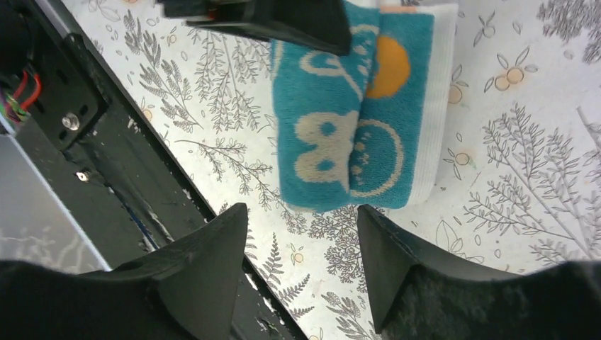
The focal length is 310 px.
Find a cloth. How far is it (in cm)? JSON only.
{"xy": [359, 102], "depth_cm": 17.9}
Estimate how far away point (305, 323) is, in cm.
25.4
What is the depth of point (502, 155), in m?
0.20
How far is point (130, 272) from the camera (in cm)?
6.8
